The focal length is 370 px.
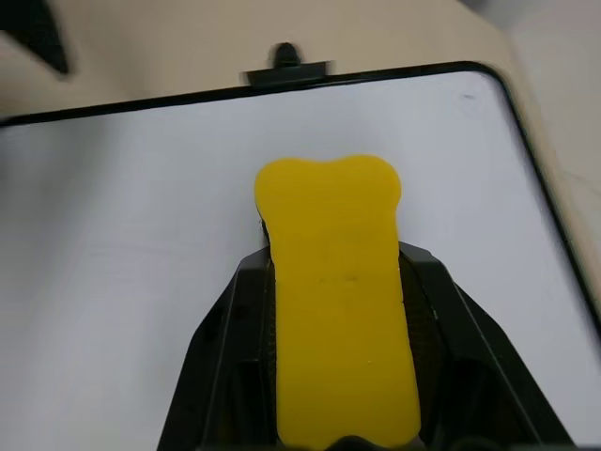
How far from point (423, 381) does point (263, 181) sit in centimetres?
5.6

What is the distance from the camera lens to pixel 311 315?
0.258 feet

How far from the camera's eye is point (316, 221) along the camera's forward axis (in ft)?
0.288

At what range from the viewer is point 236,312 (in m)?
0.069

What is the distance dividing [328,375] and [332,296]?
0.016 meters

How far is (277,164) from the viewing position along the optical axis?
0.307 feet

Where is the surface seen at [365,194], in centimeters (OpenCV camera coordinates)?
(1.7, -0.7, 9.0)

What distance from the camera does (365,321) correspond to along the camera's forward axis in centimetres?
7.8

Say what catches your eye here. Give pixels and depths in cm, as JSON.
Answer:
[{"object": "eraser", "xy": [338, 300], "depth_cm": 8.0}]

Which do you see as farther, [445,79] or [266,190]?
[445,79]

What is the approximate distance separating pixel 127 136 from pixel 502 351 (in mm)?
124

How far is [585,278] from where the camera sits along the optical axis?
0.098 meters

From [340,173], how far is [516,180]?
0.057m

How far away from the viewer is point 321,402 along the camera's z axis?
72 mm

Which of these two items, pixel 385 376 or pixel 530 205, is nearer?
pixel 385 376

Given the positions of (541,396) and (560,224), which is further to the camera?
(560,224)

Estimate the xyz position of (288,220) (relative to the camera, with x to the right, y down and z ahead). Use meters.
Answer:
(-0.002, -0.001, 0.088)

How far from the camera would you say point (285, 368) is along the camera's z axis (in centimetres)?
7.4
